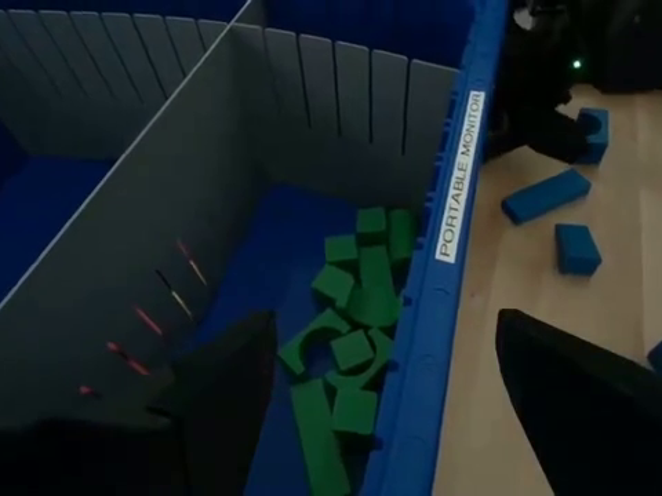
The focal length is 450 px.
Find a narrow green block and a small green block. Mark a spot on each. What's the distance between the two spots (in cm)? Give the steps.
Narrow green block: at (327, 325), depth ≈ 38.8 cm
Small green block: at (355, 411), depth ≈ 31.3 cm
Gap across the image ≈ 5.3 cm
Depth gap = 38.8 - 31.3 = 7.5 cm
Total distance = √(gap across the image² + depth gap²) = √(5.3² + 7.5²) = 9.2 cm
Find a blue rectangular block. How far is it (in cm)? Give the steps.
Position in the image: (538, 199)
Edge pixels: (507, 213), (585, 178)
Size in the image = √((585 - 507)² + (213 - 178)²) = 85 px
Actual size ≈ 9.3 cm
Depth = focal length · actual size / size in the image = 450 · 9.3 / 85 = 49.2 cm
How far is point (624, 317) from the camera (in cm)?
39.1
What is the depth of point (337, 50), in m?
0.351
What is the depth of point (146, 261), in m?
0.331
